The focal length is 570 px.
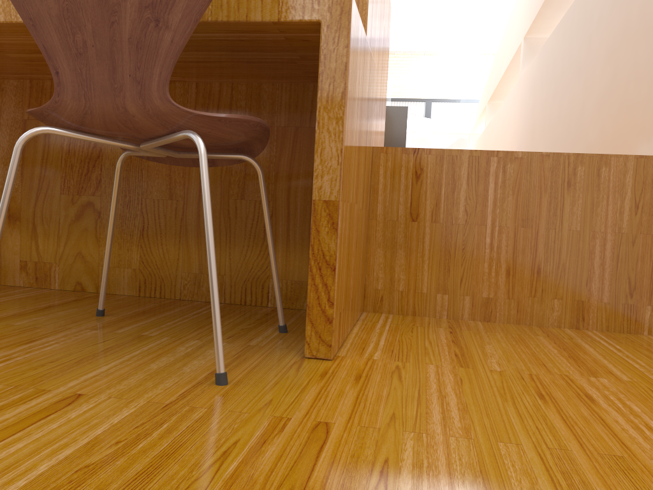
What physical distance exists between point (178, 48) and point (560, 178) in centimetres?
94

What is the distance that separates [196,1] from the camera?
79cm

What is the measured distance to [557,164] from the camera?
1334mm

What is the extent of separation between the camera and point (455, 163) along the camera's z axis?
137cm

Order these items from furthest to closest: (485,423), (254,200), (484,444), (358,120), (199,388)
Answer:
(254,200), (358,120), (199,388), (485,423), (484,444)

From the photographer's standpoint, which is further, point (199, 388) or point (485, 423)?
point (199, 388)

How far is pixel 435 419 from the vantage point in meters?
0.70

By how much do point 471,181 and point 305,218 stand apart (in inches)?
16.3

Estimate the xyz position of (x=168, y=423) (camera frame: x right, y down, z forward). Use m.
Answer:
(-0.18, 0.20, 0.64)

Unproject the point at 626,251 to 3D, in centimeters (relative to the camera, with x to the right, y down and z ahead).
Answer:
(70, 2, 132)

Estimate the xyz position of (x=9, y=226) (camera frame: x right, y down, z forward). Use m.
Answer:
(-0.87, -0.05, 1.54)

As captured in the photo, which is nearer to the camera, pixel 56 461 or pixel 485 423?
pixel 56 461

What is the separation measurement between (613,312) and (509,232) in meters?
0.30

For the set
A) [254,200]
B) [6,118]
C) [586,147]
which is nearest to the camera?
[254,200]

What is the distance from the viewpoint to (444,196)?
4.53 feet

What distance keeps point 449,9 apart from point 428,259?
7.39 m

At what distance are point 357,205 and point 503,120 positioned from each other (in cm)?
375

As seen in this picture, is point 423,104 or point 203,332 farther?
point 423,104

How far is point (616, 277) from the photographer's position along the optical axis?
1.32 m

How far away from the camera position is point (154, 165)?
4.80 ft

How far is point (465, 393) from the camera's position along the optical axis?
0.81 meters

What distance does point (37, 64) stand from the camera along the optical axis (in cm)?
133

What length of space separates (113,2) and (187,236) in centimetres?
73
